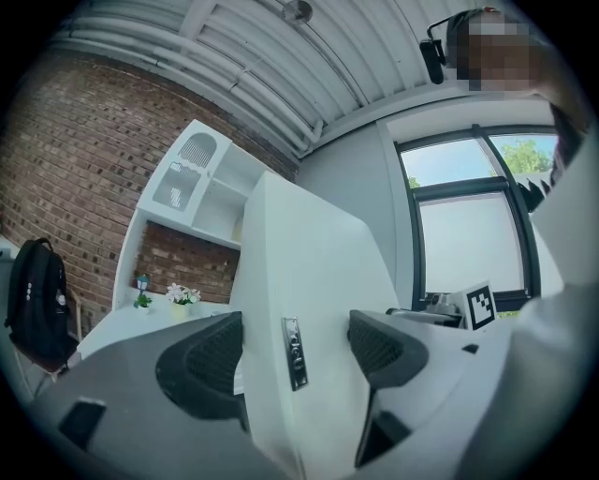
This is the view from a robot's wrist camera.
### Work out how far the panel at (x=309, y=272) is from the camera's viewpoint. (in centimetres)
9.6 cm

### Estimate the camera's range to the spot at (x=377, y=201). (in centimetres)
93.7 cm

### Can you tell how far the spot at (x=396, y=168) is from the camera, in centimetres?
88.3 cm

